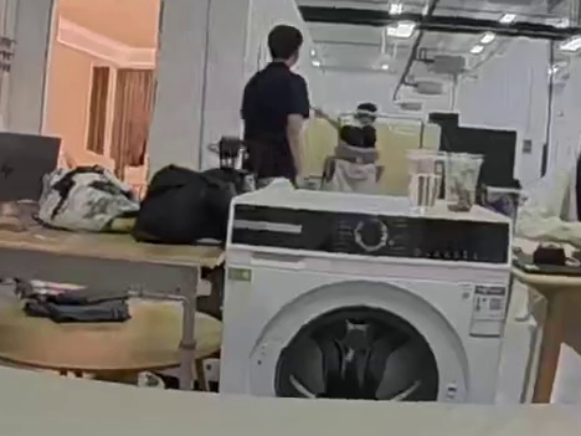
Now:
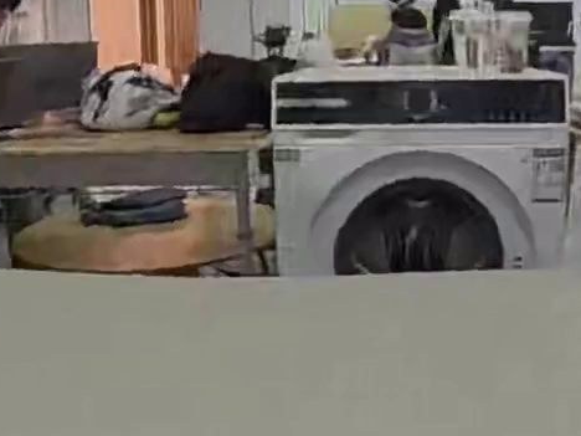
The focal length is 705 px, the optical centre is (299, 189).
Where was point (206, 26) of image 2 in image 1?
[158, 122]
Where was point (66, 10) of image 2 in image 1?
[21, 90]
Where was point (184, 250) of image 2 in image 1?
[124, 352]
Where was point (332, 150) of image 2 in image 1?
[282, 273]
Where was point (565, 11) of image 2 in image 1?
[509, 140]
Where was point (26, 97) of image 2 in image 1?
out of view
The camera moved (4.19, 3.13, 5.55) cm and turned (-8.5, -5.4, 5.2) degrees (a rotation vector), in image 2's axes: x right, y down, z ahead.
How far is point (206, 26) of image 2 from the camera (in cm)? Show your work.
Match in image 1: (158, 122)
Lens distortion: small
Corrected for the turn = (158, 122) rotated by (8.5, 5.4, -5.2) degrees = (213, 26)
Disparity in x = 213 - 206 = 7 px, too small to triangulate
Depth by eye ~ 636.4 cm
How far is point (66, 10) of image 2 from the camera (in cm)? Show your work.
Match in image 1: (21, 90)
Lens distortion: too large to triangulate
Depth by eye ~ 640.1 cm
